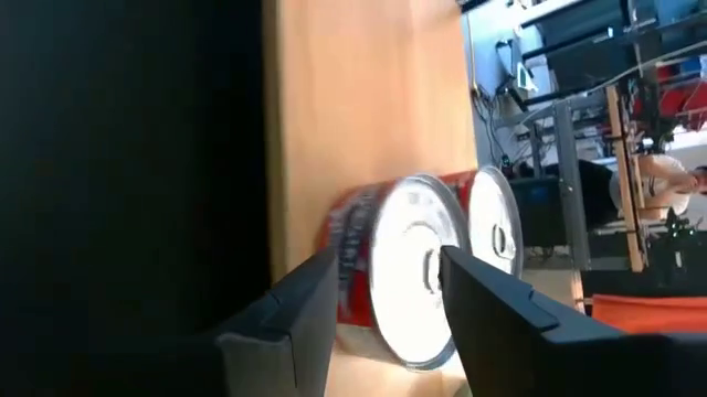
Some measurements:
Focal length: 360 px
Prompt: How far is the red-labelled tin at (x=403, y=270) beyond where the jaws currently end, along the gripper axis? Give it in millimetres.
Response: Approx. 30 millimetres.

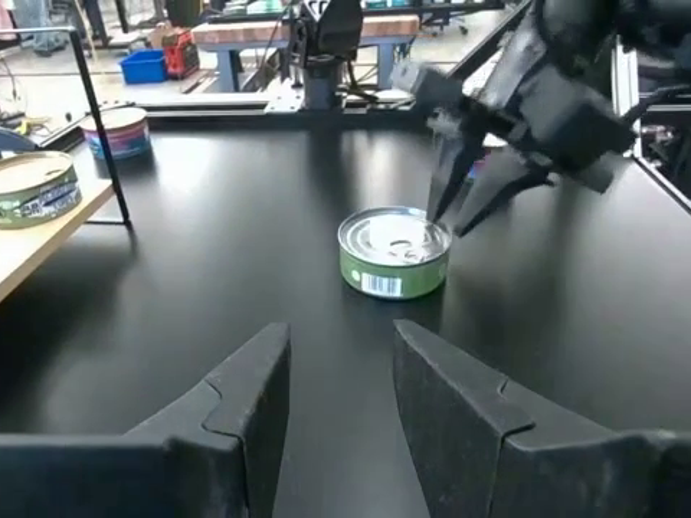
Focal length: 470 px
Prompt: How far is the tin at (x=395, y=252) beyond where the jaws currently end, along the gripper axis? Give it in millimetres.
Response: Approx. 239 millimetres.

